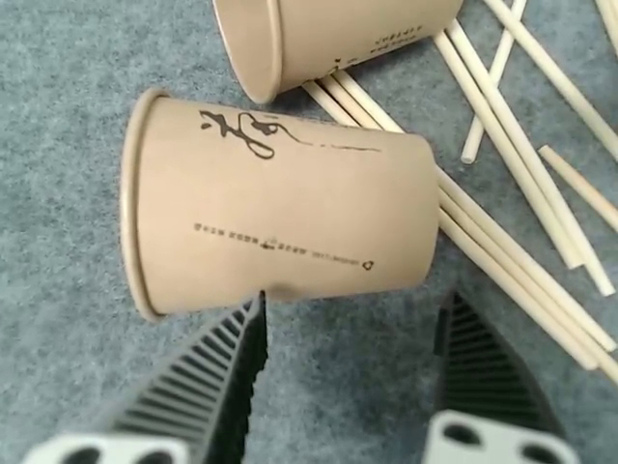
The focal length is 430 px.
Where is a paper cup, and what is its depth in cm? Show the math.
Position in the image: (243, 203)
Edge pixels: (121, 204), (437, 204)
Size in pixels = 437 − 121 = 316 px
Actual size ≈ 8.8 cm
Depth = focal length × actual size / size in pixels = 430 × 8.8 / 316 = 12.0 cm
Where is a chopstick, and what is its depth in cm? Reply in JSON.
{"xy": [475, 135], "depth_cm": 18.6}
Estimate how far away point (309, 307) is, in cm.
17.1
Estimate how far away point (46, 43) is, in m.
0.22
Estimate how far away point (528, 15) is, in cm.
20.5
